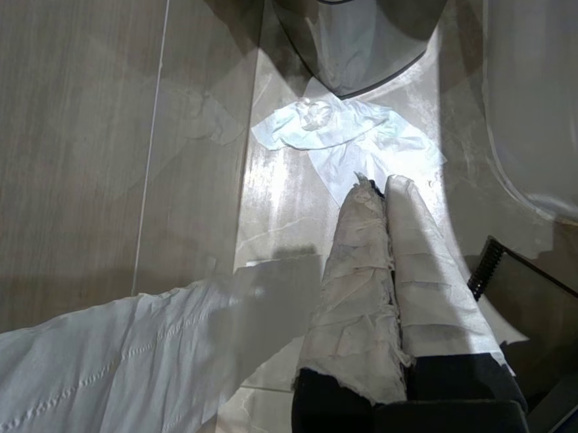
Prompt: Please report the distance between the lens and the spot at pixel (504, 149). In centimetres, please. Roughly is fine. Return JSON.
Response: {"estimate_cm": 58}

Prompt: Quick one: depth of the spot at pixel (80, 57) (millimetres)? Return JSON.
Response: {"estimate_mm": 280}

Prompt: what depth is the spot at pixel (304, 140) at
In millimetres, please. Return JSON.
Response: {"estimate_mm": 627}

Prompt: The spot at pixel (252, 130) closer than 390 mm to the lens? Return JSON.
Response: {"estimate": false}

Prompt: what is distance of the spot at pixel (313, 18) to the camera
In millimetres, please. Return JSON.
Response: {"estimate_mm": 396}

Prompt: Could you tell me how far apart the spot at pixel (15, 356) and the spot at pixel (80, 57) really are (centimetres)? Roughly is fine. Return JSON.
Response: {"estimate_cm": 23}

